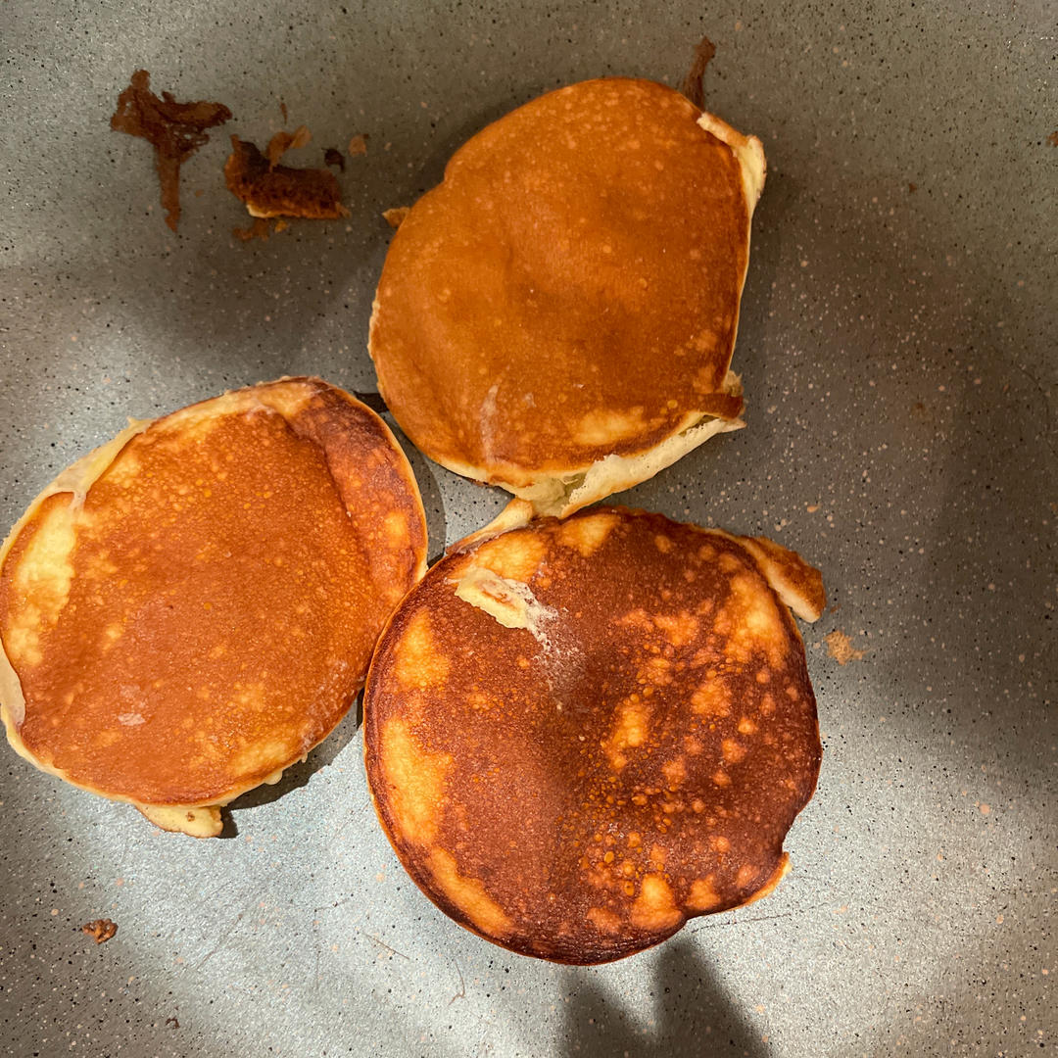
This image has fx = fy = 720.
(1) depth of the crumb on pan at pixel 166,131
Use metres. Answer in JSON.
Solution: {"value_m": 0.147}
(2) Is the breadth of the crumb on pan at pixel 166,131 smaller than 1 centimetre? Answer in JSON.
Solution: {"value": false}
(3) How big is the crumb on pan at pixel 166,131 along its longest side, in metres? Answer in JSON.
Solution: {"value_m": 0.033}
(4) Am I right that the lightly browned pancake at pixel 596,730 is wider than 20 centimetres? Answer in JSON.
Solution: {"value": false}
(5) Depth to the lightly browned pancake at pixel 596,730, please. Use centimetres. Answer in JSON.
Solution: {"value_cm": 14.1}
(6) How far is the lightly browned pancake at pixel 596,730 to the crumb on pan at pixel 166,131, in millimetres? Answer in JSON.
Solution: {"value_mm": 149}
